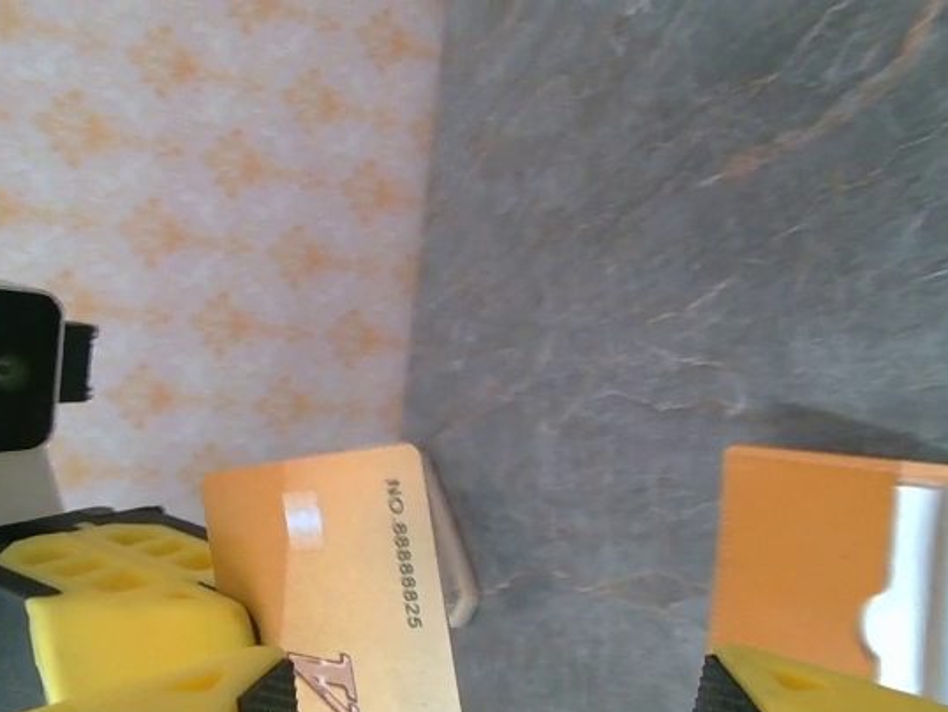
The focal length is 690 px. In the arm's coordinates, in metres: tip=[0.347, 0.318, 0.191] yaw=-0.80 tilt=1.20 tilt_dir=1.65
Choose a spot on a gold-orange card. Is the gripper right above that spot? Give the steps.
Gold-orange card: at (337, 617)
Going straight down, the gripper lands: right of the image
Gap right in the image ~ -0.040 m
Gap up in the image ~ 0.005 m
Image right, in the arm's axes = (cos(yaw), sin(yaw)) = (cos(-0.80), sin(-0.80)) = (0.697, -0.717)
Image up, in the arm's axes = (-sin(yaw), cos(yaw)) = (0.717, 0.697)
Move = gap right * image right + gap up * image up = -0.040 * (0.697, -0.717) + 0.005 * (0.717, 0.697) = (-0.024, 0.032) m
New position = tip + move = (0.347, 0.318) + (-0.024, 0.032) = (0.323, 0.350) m
Length of the move = sqrt((-0.024)**2 + 0.032**2) = 0.040 m
Lined up (within 0.02 m)? 0.040 >= 0.02, so no
